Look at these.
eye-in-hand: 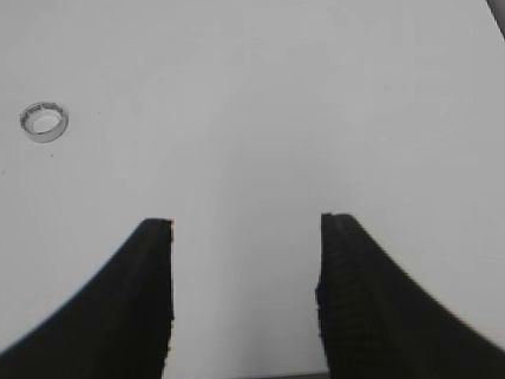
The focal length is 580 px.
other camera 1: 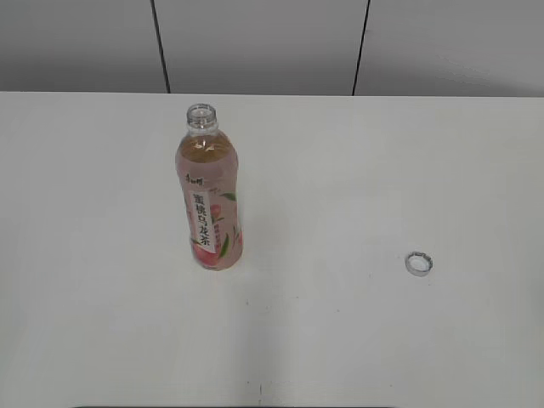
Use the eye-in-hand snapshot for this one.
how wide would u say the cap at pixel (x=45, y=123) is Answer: about 34 millimetres
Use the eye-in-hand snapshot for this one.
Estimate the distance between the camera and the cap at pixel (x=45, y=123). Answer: about 426 millimetres
